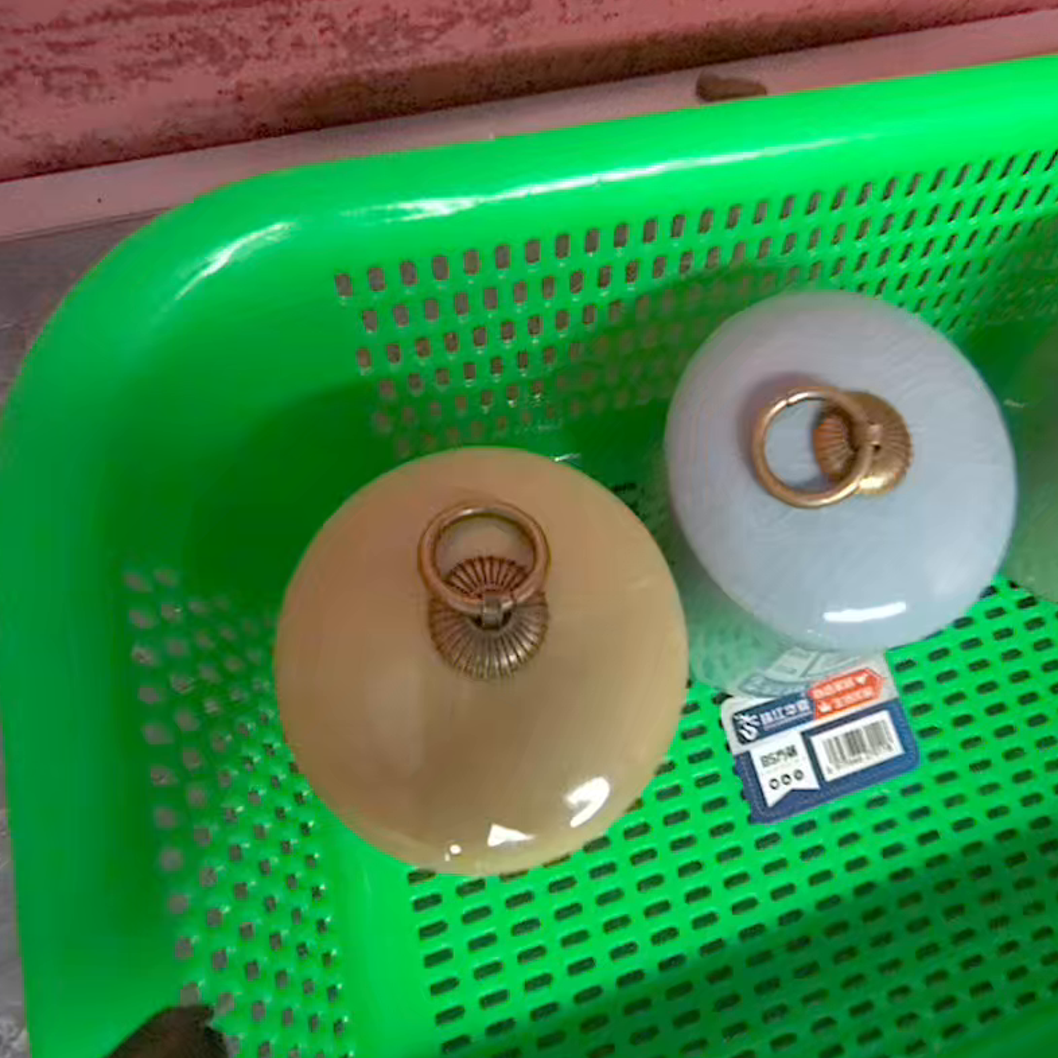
Answer false or true: the blue-grey tea canister at pixel x=839, y=512 is to the right of the tan tea canister at pixel x=481, y=696. True.
If sunlight bounced off a mirror at the tan tea canister at pixel x=481, y=696 and landed on the blue-grey tea canister at pixel x=839, y=512, which way in the frame would the reflected light travel, left or right? Right.
If y counts upward from the bottom of the image, does max(y of the tan tea canister at pixel x=481, y=696, y of the blue-grey tea canister at pixel x=839, y=512) equal the y of the tan tea canister at pixel x=481, y=696? No.
